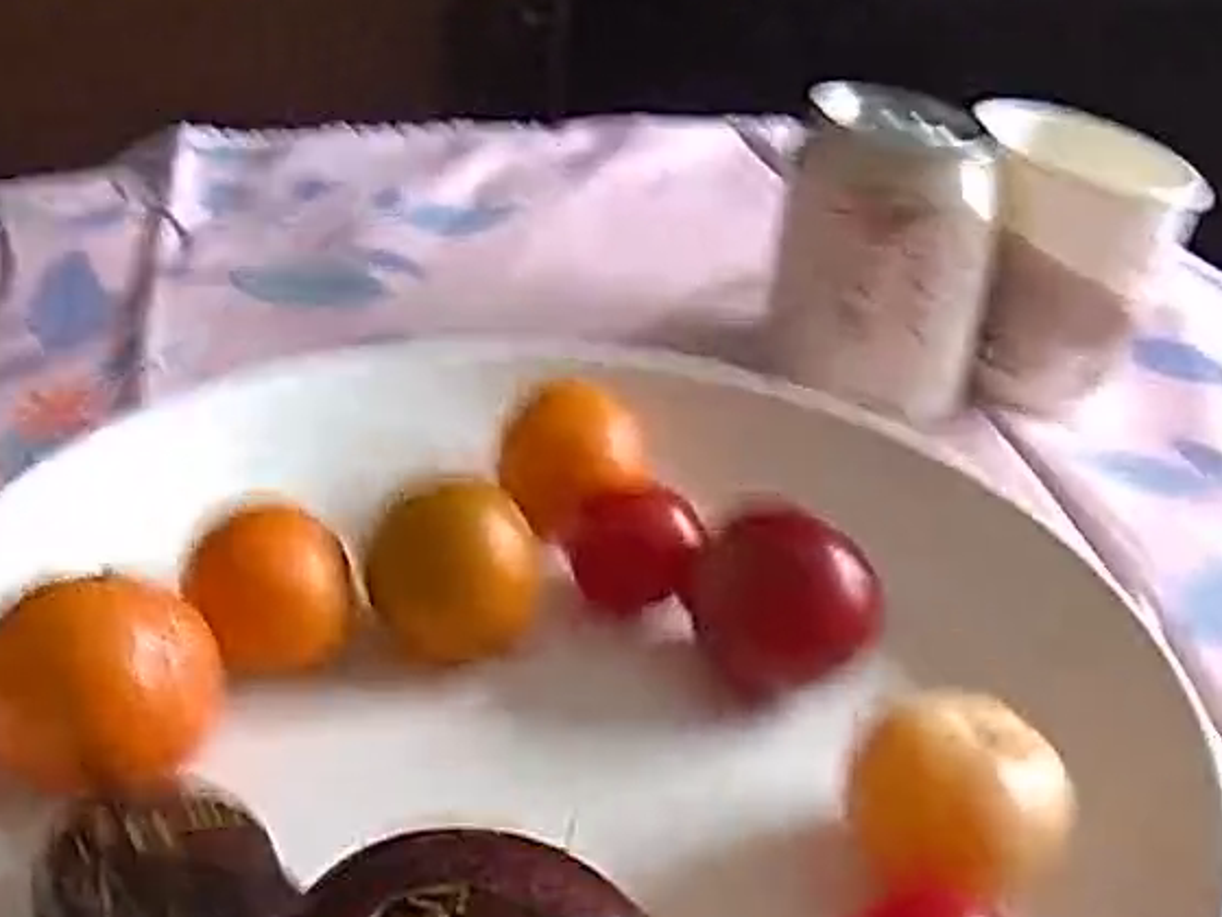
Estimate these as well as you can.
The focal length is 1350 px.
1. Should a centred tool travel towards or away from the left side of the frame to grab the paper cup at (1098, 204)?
Away from.
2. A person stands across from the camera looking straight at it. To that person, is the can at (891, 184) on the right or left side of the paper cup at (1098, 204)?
Right.
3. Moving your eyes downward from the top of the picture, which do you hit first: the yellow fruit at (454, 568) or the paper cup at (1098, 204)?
The paper cup.
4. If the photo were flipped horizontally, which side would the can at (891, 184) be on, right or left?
Left.
